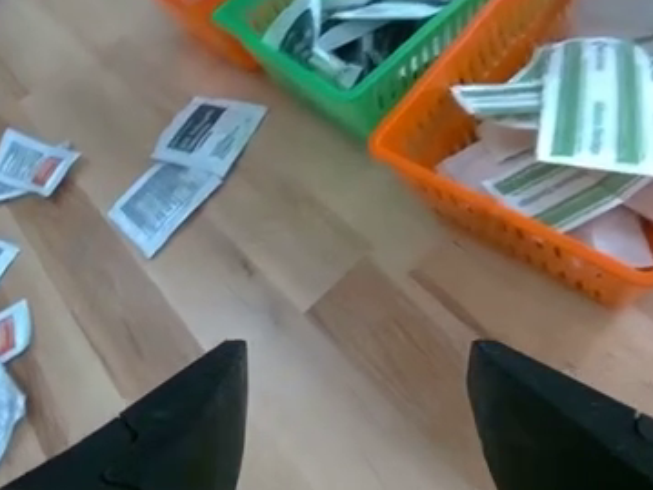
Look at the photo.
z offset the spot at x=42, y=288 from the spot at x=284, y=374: 6.9 centimetres
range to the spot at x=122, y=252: 31.5 centimetres
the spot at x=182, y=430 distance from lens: 6.9 centimetres
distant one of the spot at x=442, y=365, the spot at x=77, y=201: the spot at x=77, y=201
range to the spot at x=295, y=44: 29.5 centimetres
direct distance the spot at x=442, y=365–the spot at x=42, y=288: 22.2 centimetres
